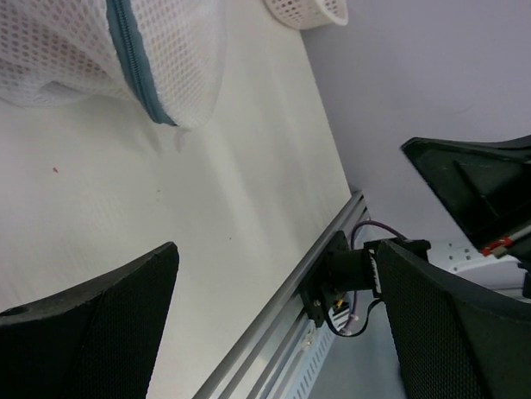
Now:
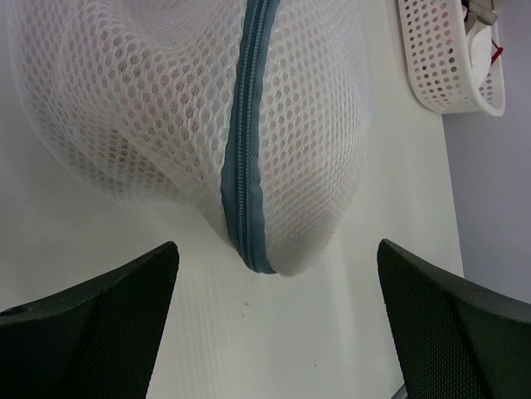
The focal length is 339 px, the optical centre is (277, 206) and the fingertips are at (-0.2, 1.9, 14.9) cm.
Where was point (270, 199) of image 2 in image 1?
[149, 45]
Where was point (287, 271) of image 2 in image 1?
[182, 117]
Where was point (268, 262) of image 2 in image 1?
[162, 106]
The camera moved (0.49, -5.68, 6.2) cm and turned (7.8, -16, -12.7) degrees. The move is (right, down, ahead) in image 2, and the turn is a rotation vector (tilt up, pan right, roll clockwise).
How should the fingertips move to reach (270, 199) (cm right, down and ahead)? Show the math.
In image 1: (149, 45)
Lens distortion: small
With the camera's turn undone = (149, 45) rotated by (-7.8, 16, 12.7) degrees = (282, 93)
Parallax in y = 93 - 199 = -106 px
Pixels from centre = 93 - 206 = -113 px
Depth = (focal length × move down - pixels from centre × move ahead) / parallax = (339 × (-5.68) - (-113) × 6.2) / (-106) = (-1925.52 - (-700.6)) / (-106) = -1224.92 / (-106) = 11.6 cm
Right of the camera = (x - centre x) × depth / focal length = (270 - 277) × 11.6 / 339 = -0.2 cm
Down from the camera = (y - centre y) × depth / focal length = (199 - 206) × 11.6 / 339 = -0.2 cm
Offset = (right, down, depth) - fingertips = (-0.2, -0.2, 11.6) - (-0.2, 1.9, 14.9) = (0.0, -2.1, -3.3) cm
Between the fingers? no
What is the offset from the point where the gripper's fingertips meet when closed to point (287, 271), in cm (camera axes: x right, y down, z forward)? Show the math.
In image 1: (182, 117)
Lens distortion: small
With the camera's turn undone = (182, 117) rotated by (-7.8, 16, 12.7) degrees = (295, 159)
Parallax in y = 159 - 271 = -112 px
Pixels from centre = 159 - 206 = -47 px
Depth = (focal length × move down - pixels from centre × move ahead) / parallax = (339 × (-5.68) - (-47) × 6.2) / (-112) = (-1925.52 - (-291.4)) / (-112) = -1634.12 / (-112) = 14.6 cm
Right of the camera = (x - centre x) × depth / focal length = (287 - 277) × 14.6 / 339 = 0.4 cm
Down from the camera = (y - centre y) × depth / focal length = (271 - 206) × 14.6 / 339 = 2.8 cm
Offset = (right, down, depth) - fingertips = (0.4, 2.8, 14.6) - (-0.2, 1.9, 14.9) = (0.6, 0.9, -0.3) cm
Between the fingers? yes
